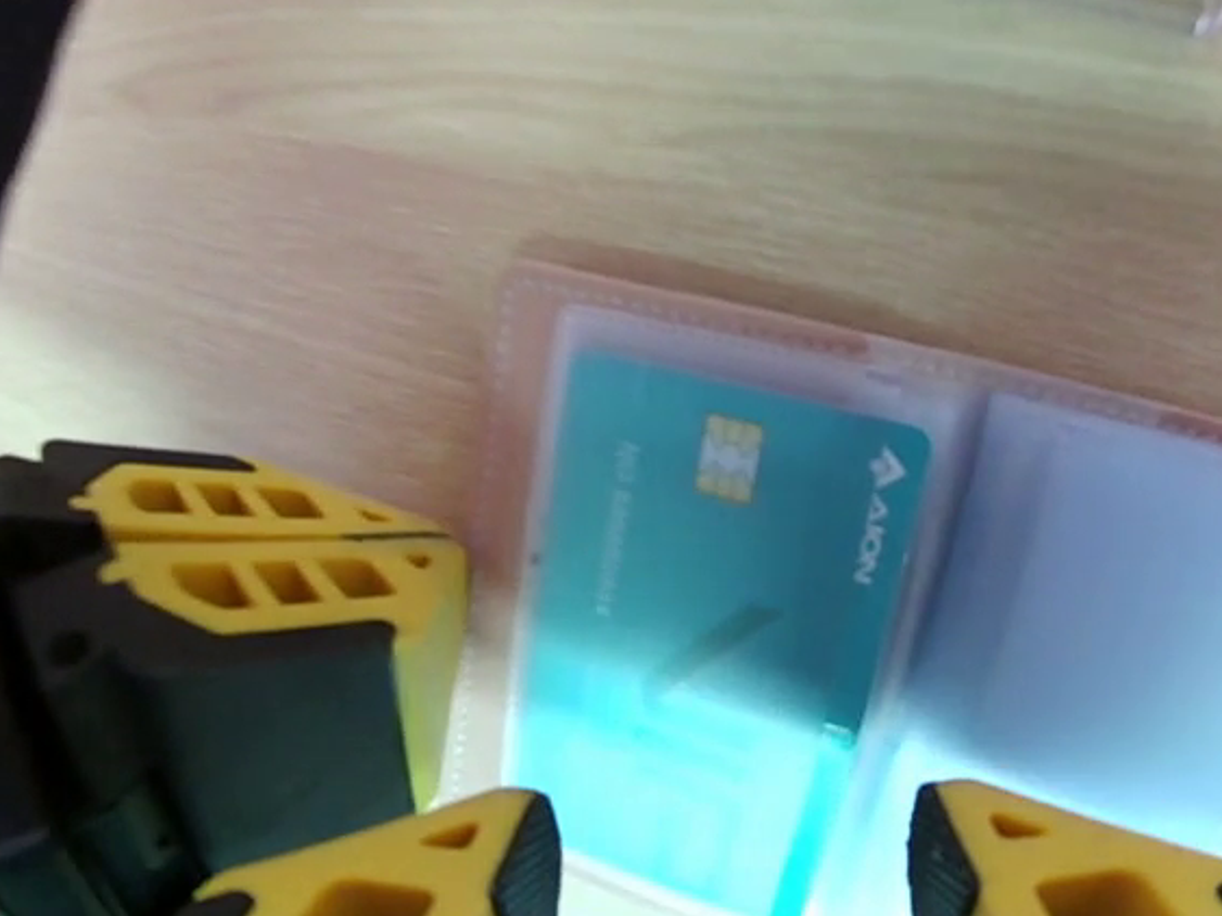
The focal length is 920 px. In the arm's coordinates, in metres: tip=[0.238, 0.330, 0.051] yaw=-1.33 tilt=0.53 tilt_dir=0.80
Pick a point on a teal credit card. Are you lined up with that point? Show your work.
Teal credit card: pixel (739, 604)
Where the gripper would land: (815, 702)
Gap right in the image ≈ -0.011 m
Gap up in the image ≈ 0.015 m
Image right, in the arm's axes = (cos(yaw), sin(yaw)) = (cos(-1.33), sin(-1.33)) = (0.238, -0.971)
Image up, in the arm's axes = (-sin(yaw), cos(yaw)) = (0.971, 0.238)
Move = gap right * image right + gap up * image up = -0.011 * (0.238, -0.971) + 0.015 * (0.971, 0.238) = (0.012, 0.014) m
Target = tip + move = (0.238, 0.330) + (0.012, 0.014) = (0.250, 0.344) m
Length of the move = sqrt(0.012^2 + 0.014^2) = 0.018 m
Lined up (within 0.02 m)? 0.018 < 0.02, so yes
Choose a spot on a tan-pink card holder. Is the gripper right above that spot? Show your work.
Tan-pink card holder: pixel (528, 322)
Where the gripper would land: (815, 702)
Gap right in the image ≈ -0.048 m
Gap up in the image ≈ 0.055 m
Image right, in the arm's axes = (cos(yaw), sin(yaw)) = (cos(-1.33), sin(-1.33)) = (0.238, -0.971)
Image up, in the arm's axes = (-sin(yaw), cos(yaw)) = (0.971, 0.238)
Move = gap right * image right + gap up * image up = -0.048 * (0.238, -0.971) + 0.055 * (0.971, 0.238) = (0.042, 0.060) m
Target = tip + move = (0.238, 0.330) + (0.042, 0.060) = (0.280, 0.390) m
Length of the move = sqrt(0.042^2 + 0.060^2) = 0.073 m
Lined up (within 0.02 m)? 0.073 >= 0.02, so no
